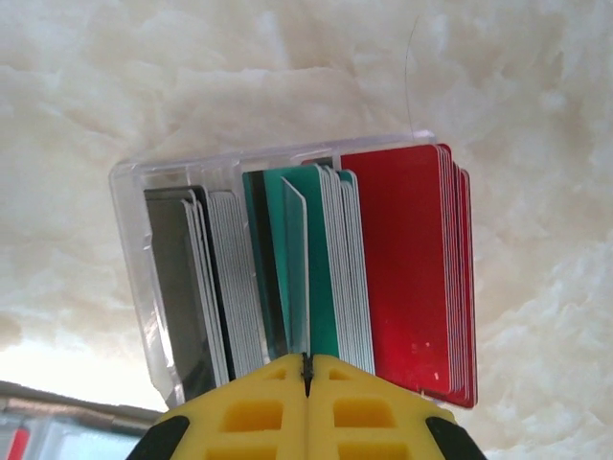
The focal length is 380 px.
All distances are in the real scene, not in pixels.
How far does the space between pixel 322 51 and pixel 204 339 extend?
138mm

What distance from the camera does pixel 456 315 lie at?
122 millimetres

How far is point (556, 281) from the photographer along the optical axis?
0.757 ft

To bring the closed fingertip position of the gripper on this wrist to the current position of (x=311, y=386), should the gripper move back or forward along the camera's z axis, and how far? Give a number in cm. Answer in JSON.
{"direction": "back", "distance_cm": 2.0}

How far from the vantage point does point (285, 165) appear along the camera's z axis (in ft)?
0.588

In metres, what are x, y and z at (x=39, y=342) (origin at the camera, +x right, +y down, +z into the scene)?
(-0.118, 0.048, 0.165)

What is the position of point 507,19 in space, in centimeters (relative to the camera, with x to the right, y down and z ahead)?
(10.6, -11.3, 19.7)

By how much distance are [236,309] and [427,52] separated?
6.18 inches

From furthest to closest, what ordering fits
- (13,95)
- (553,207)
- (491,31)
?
(553,207) → (491,31) → (13,95)

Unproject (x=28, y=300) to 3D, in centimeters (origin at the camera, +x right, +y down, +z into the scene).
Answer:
(-12.0, 2.9, 16.1)

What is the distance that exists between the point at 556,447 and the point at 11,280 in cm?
33.2

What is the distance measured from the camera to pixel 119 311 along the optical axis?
171 mm

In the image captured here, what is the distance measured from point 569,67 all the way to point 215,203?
21.6 centimetres

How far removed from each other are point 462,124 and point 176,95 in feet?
0.472

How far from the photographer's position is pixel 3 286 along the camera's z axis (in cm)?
15.8

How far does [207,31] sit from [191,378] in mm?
143

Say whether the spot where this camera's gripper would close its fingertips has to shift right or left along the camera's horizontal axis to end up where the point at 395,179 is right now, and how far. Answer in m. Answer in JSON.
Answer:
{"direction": "right", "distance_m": 0.028}

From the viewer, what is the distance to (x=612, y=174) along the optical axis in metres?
0.229

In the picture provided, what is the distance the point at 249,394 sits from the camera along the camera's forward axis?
0.071 metres

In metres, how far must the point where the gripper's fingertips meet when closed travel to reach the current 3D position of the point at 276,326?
0.043

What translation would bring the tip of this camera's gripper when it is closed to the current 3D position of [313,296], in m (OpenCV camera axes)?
(0.002, -0.015, 0.028)

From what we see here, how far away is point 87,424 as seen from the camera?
16.9 cm

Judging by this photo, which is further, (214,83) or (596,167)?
(596,167)

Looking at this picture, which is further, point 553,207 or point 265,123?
point 553,207

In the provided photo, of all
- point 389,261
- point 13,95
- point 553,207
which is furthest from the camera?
point 553,207

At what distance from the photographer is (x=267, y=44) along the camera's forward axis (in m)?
0.170
